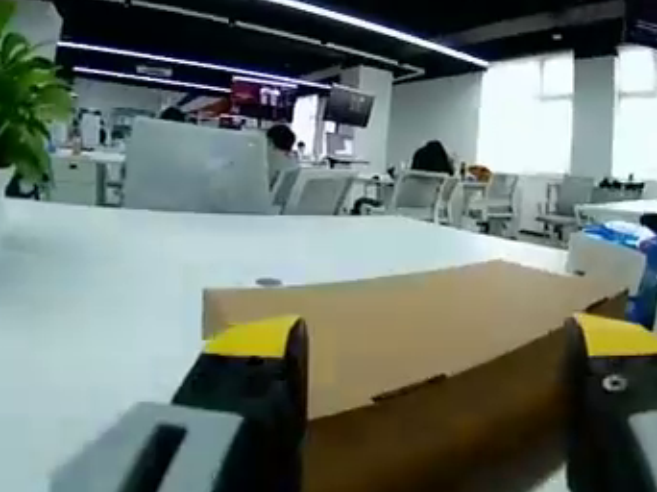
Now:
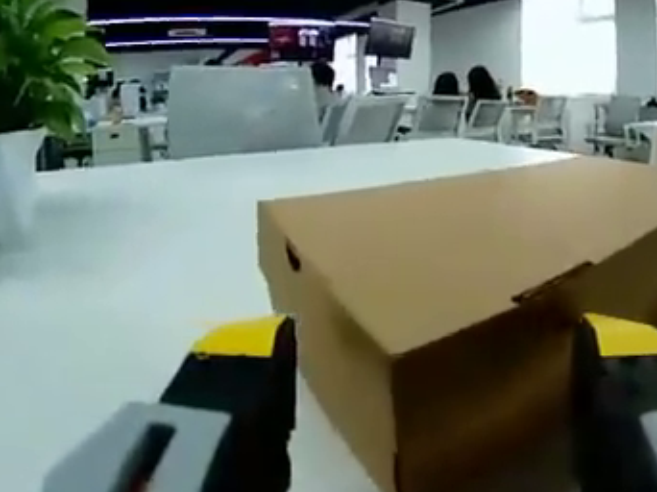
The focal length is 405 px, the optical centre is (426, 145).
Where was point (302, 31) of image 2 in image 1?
[264, 89]
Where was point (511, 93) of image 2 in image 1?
[465, 168]
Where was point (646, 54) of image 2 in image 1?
[601, 135]
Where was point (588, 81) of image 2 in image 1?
[542, 160]
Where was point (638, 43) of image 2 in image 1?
[594, 124]
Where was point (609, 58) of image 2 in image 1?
[565, 138]
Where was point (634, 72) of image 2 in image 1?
[588, 152]
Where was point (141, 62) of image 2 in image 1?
[105, 93]
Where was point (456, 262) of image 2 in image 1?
[348, 360]
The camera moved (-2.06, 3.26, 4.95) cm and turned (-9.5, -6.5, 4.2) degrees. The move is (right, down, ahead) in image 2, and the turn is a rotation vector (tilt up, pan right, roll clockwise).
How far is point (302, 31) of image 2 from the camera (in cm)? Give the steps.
Same point in image 1: (264, 89)
Lens distortion: too large to triangulate
Depth ~ 345.7 cm
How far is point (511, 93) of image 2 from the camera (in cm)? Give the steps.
Same point in image 1: (465, 168)
Lens distortion: small
Without the rotation = (465, 168) rotated by (9.5, 6.5, -4.2) degrees = (512, 96)
Shift in y = 96 - 93 = 3 px, too small to triangulate
Depth ~ 502.3 cm
